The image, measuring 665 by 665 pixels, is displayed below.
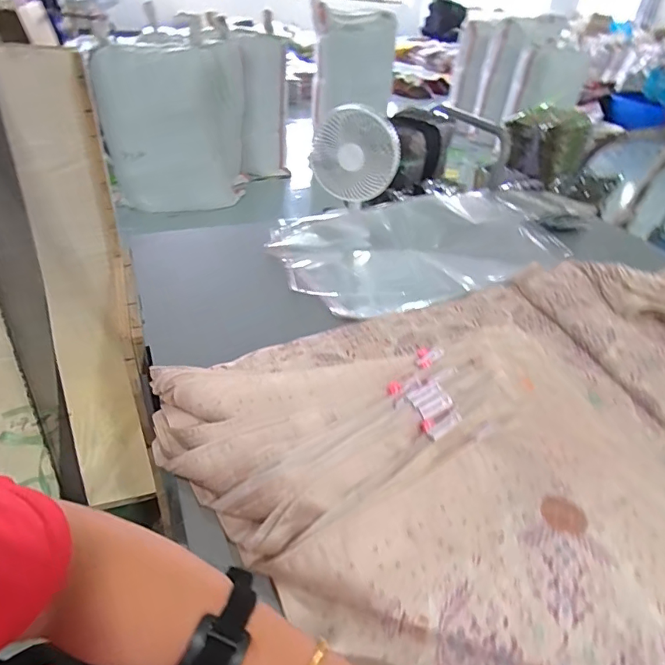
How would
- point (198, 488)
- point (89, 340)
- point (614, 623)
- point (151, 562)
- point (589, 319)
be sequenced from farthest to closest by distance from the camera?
point (89, 340) → point (589, 319) → point (198, 488) → point (614, 623) → point (151, 562)

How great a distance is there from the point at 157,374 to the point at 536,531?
46.3cm

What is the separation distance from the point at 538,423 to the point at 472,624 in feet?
0.75

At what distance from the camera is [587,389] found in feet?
2.14

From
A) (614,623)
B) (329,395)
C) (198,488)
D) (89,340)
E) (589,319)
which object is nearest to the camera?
(614,623)

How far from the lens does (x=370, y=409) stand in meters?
0.53

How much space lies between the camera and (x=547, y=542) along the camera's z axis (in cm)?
43.9

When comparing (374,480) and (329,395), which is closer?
(374,480)

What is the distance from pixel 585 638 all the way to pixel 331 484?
9.83 inches

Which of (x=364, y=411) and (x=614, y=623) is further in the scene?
(x=364, y=411)

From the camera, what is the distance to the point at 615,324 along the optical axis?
0.76m

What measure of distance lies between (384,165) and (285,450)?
67.8cm

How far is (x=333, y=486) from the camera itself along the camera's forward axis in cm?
45.2

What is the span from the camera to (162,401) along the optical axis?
0.59 metres

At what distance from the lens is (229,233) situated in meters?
0.97

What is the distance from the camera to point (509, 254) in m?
1.14

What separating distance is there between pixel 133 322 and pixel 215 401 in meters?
0.28

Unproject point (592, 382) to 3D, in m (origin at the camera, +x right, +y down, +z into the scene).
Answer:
(0.371, 0.071, 0.669)

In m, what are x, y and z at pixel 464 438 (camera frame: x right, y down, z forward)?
(0.139, 0.112, 0.494)

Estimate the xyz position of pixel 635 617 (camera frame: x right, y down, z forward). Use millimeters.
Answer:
(258, 243, 399)

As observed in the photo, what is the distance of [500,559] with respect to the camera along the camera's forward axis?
1.430 feet

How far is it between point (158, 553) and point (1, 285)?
795 millimetres

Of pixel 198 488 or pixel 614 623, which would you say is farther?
pixel 198 488
